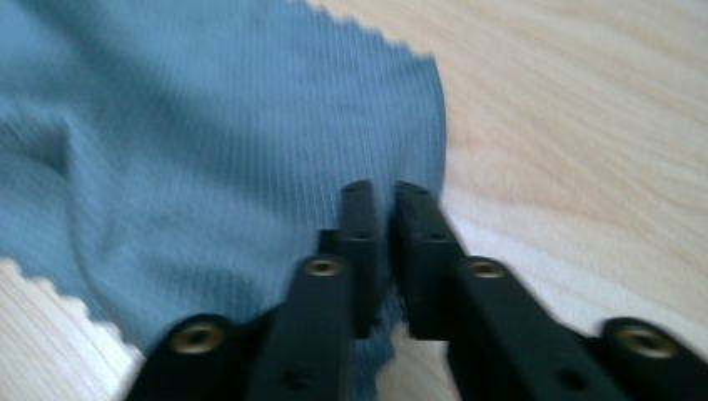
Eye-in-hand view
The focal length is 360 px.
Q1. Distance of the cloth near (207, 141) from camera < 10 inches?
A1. Yes.

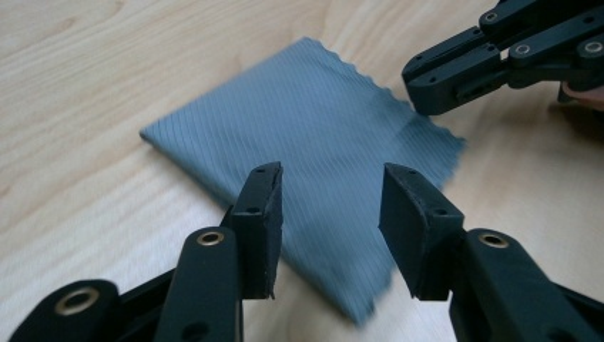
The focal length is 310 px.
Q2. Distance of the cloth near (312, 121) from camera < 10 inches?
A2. Yes.

